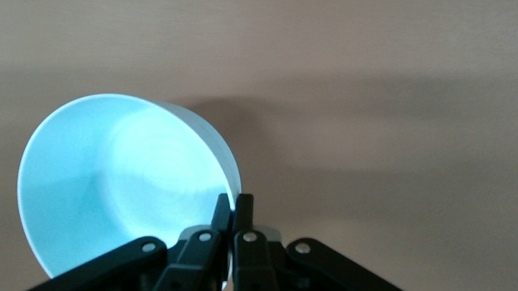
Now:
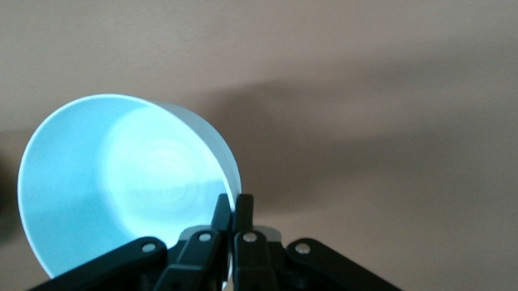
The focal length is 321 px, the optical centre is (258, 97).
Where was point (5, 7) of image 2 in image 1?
out of view
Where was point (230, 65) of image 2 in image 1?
[38, 101]
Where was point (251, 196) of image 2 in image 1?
on the gripper
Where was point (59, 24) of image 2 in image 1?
out of view
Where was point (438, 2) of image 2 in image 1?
[278, 72]
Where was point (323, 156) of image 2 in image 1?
hidden
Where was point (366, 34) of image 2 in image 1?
[193, 93]
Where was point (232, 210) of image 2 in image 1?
on the gripper
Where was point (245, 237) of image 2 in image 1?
on the gripper
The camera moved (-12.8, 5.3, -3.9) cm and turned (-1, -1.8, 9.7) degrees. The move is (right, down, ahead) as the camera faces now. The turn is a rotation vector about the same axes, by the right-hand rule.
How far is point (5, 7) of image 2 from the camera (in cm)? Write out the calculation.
Match in image 1: out of view, so can't triangulate
Depth: about 28.6 cm
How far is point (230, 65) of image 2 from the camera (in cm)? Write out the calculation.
Match in image 1: (38, 101)
Lens distortion: small
Corrected for the turn = (38, 101) rotated by (1, 1.8, -9.7) degrees = (56, 131)
Disparity in x = 56 - 230 = -174 px
Pixels from centre = 56 - 258 = -202 px
Depth = (focal length * move right - pixels from centre * move ahead) / disparity = (321 * (-12.8) - (-202) * (-3.9)) / (-174) = (-4108.8 - 787.8) / (-174) = -4896.6 / (-174) = 28.1 cm
